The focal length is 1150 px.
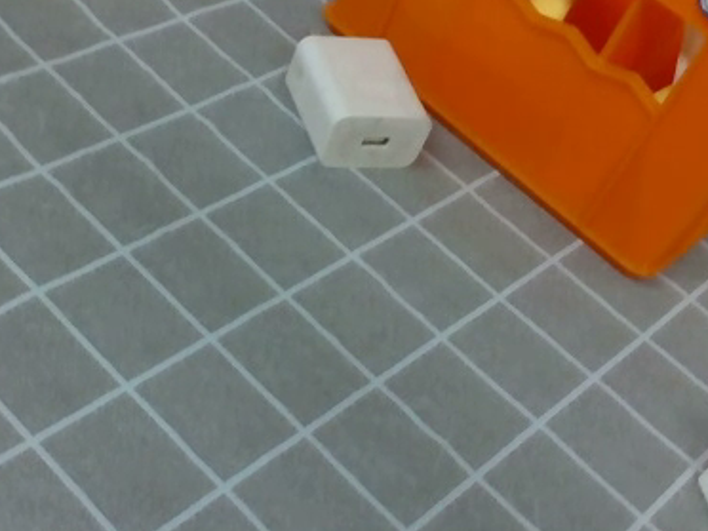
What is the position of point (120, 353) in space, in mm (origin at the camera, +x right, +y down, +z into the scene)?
(-79, 30, 387)

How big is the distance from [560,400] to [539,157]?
13.1cm

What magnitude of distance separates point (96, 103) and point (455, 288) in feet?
0.54

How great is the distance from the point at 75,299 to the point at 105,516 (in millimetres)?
87

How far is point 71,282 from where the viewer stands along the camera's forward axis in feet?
1.31

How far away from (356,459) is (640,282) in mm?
180

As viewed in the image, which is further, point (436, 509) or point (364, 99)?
point (364, 99)

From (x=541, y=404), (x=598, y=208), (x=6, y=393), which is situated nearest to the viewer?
(x=6, y=393)

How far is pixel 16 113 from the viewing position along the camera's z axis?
45.2 centimetres

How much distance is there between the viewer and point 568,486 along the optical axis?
41.4 centimetres

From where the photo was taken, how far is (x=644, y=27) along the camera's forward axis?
1.584ft

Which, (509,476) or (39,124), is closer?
(509,476)

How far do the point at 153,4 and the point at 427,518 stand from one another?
10.87 inches

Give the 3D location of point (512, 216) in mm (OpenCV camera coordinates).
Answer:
(69, -21, 513)

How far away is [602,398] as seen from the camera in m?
0.45

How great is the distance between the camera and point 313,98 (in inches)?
19.57

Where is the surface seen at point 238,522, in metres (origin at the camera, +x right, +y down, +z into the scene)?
(-0.036, 0.081, 0.357)

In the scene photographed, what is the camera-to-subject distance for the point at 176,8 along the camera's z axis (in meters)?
0.53

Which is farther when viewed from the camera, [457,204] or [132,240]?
[457,204]

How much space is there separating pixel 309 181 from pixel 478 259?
77 millimetres

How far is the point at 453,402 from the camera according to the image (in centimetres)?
42.3

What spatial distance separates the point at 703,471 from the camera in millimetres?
444

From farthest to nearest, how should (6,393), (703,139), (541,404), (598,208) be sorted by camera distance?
1. (598,208)
2. (703,139)
3. (541,404)
4. (6,393)
